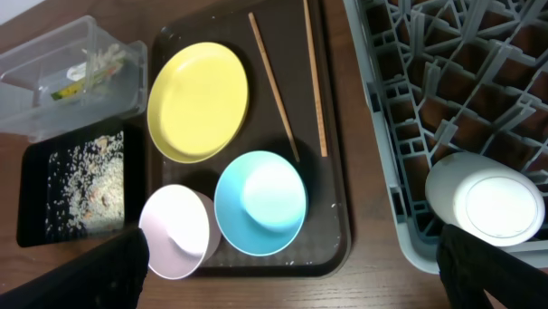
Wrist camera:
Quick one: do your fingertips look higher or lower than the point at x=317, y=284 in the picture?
In the picture, the fingertips appear higher than the point at x=317, y=284.
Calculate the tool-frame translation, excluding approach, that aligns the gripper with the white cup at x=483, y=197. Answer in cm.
Move 14.0 centimeters to the right and 4.9 centimeters down.
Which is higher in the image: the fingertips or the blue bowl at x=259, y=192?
The blue bowl at x=259, y=192 is higher in the image.
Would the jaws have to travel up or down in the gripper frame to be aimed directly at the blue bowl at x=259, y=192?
Move down.
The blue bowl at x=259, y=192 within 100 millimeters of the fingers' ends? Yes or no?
No.
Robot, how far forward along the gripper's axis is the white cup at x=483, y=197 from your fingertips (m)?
0.103 meters from the fingertips.
